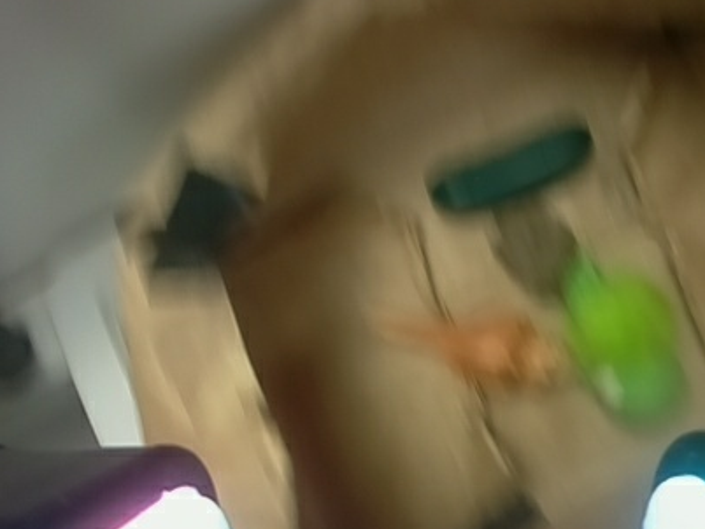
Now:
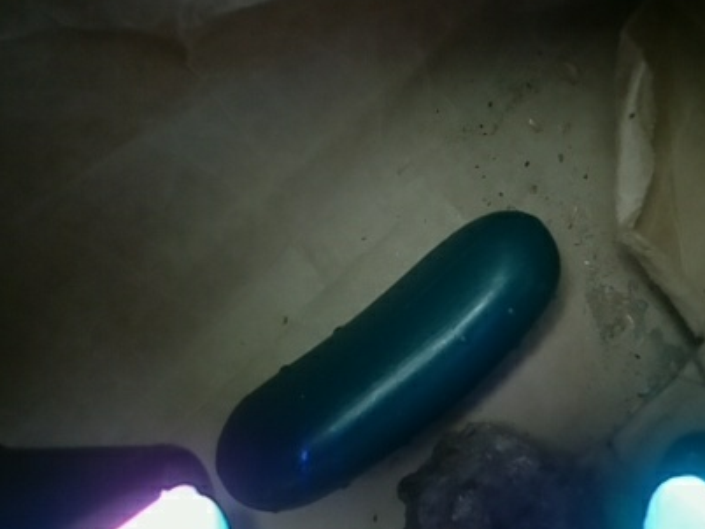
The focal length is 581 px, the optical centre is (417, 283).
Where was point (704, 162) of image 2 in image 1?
[671, 129]
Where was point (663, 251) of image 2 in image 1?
[637, 159]
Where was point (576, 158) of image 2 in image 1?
[616, 111]
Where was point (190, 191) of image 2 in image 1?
[448, 70]
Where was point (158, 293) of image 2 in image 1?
[418, 109]
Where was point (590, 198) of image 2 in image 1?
[616, 130]
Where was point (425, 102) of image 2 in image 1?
[557, 64]
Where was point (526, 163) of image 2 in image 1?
[593, 106]
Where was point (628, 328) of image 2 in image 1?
[613, 191]
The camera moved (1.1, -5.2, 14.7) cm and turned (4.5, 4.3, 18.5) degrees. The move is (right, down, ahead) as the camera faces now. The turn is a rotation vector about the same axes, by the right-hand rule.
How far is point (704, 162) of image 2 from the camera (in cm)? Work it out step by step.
Match in image 1: (671, 129)
Lens distortion: small
Without the rotation = (671, 129) rotated by (-4.5, -4.3, -18.5) degrees = (565, 118)
Shift in x = 565 - 704 = -139 px
Pixels from centre = 565 - 417 = 148 px
Depth = (focal length * move right - pixels from centre * move ahead) / shift = (581 * 1.1 - 148 * 14.7) / (-139) = (639.1 - 2175.6) / (-139) = -1536.5 / (-139) = 11.1 cm
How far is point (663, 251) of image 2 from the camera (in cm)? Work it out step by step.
Match in image 1: (637, 159)
Lens distortion: small
Without the rotation = (637, 159) rotated by (-4.5, -4.3, -18.5) degrees = (545, 154)
Shift in x = 545 - 663 = -118 px
Pixels from centre = 545 - 417 = 128 px
Depth = (focal length * move right - pixels from centre * move ahead) / shift = (581 * 1.1 - 128 * 14.7) / (-118) = (639.1 - 1881.6) / (-118) = -1242.5 / (-118) = 10.5 cm
